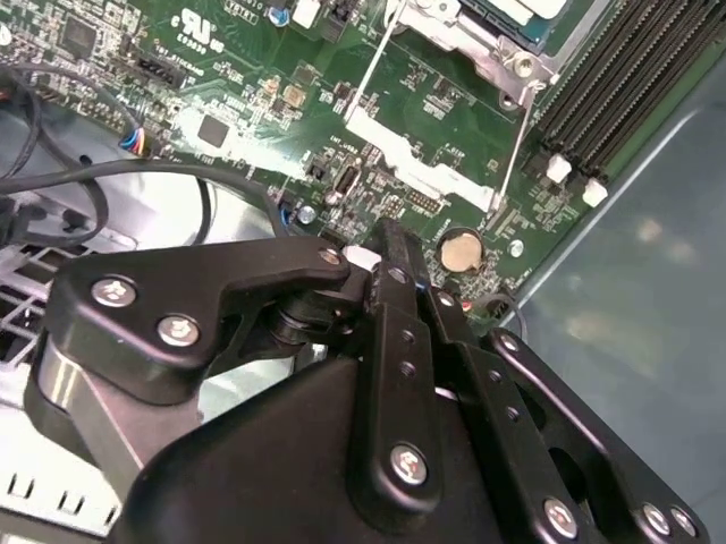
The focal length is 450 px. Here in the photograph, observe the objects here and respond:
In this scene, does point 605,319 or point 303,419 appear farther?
point 605,319

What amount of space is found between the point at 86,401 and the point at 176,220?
173 mm

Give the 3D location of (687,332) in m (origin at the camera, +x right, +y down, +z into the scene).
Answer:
(0.104, 0.020, 0.142)

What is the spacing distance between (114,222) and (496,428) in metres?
0.217

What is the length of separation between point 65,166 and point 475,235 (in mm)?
183

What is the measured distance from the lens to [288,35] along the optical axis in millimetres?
175

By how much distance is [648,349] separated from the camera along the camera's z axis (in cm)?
15.1

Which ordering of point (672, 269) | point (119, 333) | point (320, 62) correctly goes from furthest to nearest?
point (320, 62), point (672, 269), point (119, 333)

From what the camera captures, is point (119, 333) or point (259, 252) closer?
point (119, 333)

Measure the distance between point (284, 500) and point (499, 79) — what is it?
6.93 inches

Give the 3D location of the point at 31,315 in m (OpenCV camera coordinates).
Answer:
(-0.130, 0.018, 0.175)

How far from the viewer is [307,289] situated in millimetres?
106

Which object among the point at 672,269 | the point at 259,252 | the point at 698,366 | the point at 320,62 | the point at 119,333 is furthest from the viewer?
the point at 320,62

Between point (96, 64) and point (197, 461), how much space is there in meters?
0.184

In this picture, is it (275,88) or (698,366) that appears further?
(275,88)

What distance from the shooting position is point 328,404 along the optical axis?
7.5 cm

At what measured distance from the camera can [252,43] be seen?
0.176m

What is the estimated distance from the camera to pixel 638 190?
0.191 m

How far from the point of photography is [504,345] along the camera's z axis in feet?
0.385

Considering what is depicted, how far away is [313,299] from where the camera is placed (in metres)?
0.108

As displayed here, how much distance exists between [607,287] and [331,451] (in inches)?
6.18

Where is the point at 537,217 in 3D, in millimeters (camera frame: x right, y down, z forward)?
(84, -25, 213)

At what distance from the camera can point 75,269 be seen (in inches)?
2.76
